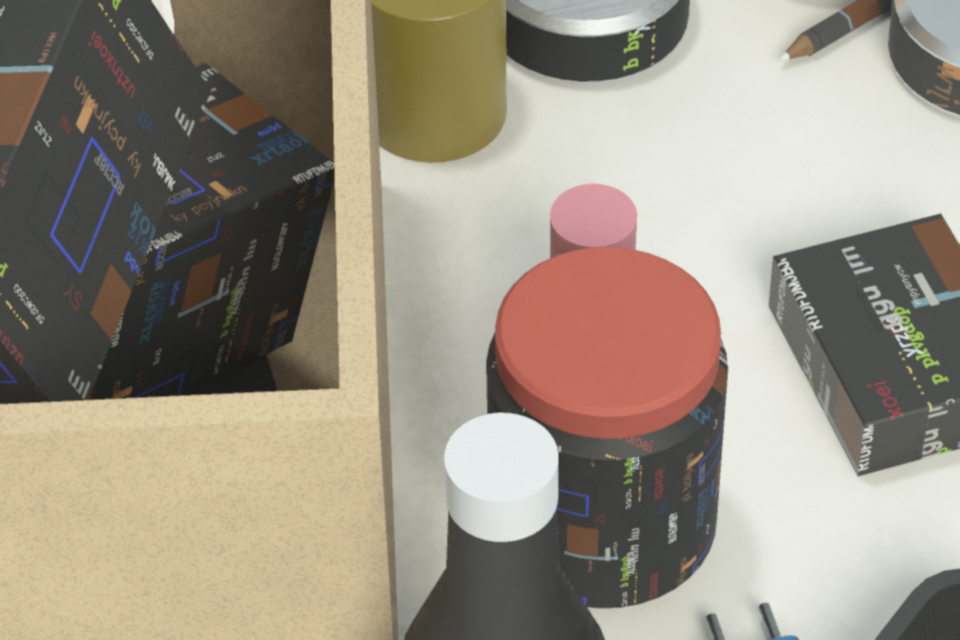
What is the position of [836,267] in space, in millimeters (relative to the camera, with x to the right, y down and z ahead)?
(132, -19, 1088)

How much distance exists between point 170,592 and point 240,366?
0.611 feet

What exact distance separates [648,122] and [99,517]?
0.419 meters

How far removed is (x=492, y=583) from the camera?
2.594ft

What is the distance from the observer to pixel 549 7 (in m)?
1.176

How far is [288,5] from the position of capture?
1.073 meters

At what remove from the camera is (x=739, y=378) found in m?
1.092

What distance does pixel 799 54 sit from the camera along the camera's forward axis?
47.17 inches

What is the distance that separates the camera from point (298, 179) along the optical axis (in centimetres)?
98.4

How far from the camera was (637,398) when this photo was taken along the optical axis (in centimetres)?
94.5

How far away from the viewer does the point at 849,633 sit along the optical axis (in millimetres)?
1015

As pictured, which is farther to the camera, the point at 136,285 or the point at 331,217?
the point at 331,217

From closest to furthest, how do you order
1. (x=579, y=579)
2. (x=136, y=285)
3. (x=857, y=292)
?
(x=136, y=285)
(x=579, y=579)
(x=857, y=292)

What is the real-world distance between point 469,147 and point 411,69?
51mm

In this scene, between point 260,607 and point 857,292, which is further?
point 857,292

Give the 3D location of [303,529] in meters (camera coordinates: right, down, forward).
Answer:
(-0.050, 0.059, 0.834)

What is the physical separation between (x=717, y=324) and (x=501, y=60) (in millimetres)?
223

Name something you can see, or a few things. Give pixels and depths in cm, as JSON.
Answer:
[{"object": "box", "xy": [878, 337], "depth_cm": 106.5}]
